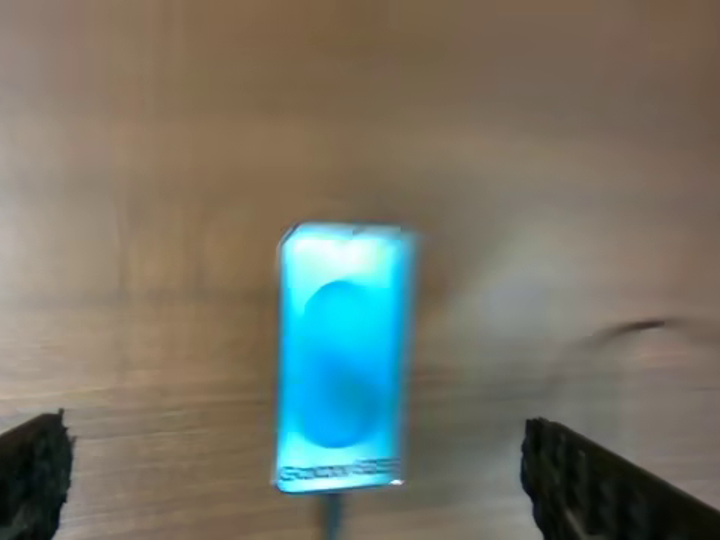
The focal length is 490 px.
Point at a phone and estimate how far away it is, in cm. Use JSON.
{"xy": [345, 263], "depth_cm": 26.5}
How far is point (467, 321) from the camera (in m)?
0.298
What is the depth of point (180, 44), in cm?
24.2
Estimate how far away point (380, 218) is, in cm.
27.7
